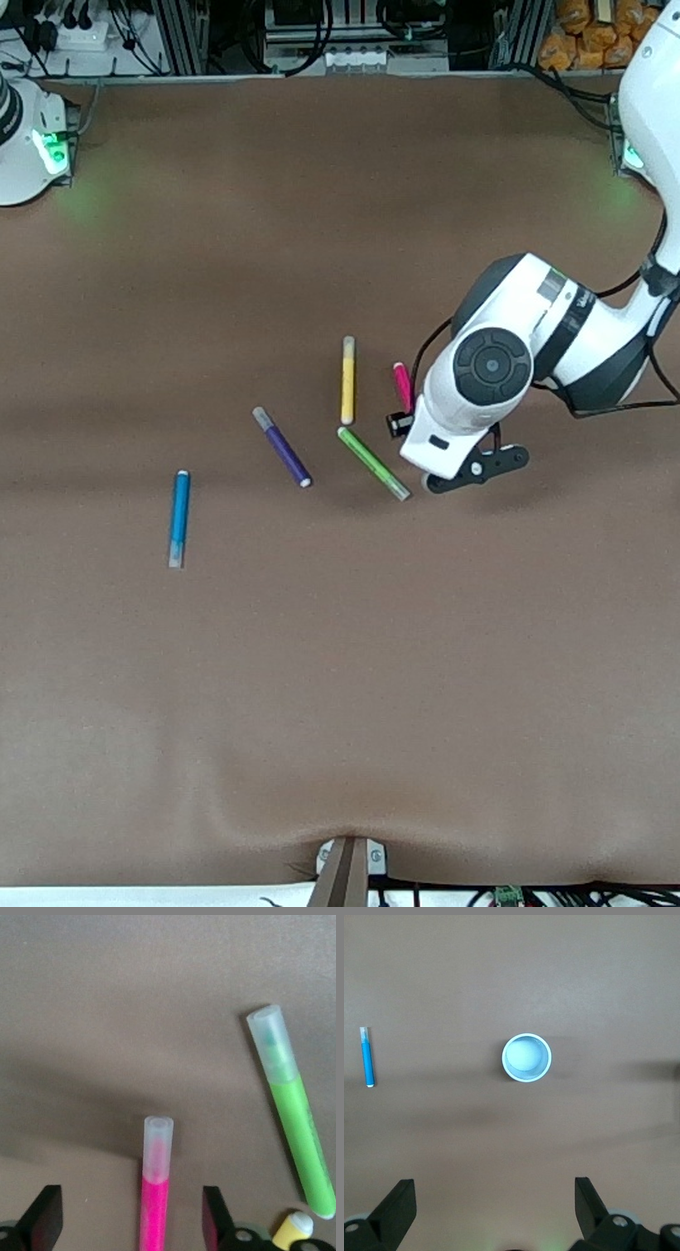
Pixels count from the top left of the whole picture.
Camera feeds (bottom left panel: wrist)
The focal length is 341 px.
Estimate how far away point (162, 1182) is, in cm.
19.3
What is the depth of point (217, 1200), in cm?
14.2
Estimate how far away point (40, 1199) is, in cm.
14.2
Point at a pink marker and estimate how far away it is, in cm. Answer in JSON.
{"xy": [153, 1223], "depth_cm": 20.5}
